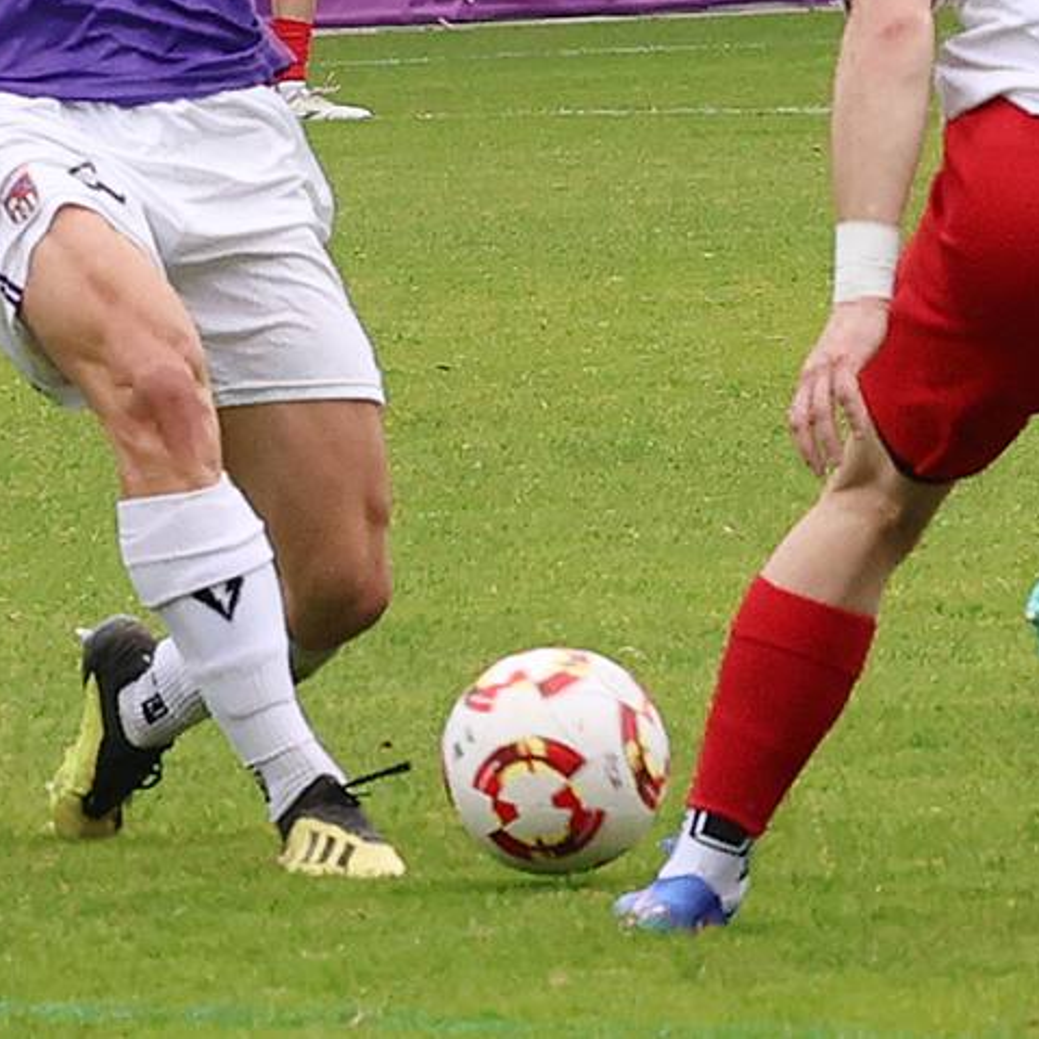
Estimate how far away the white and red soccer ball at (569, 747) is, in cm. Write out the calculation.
Edge pixels: (440, 761), (670, 761)
True size ≈ 26.4 cm
Size in pixels = 670 - 440 = 230 px
Focal length ≈ 4790 px
Distance = focal length * true size / size in pixels = 4790 * 26.4 / 230 = 549.8 cm
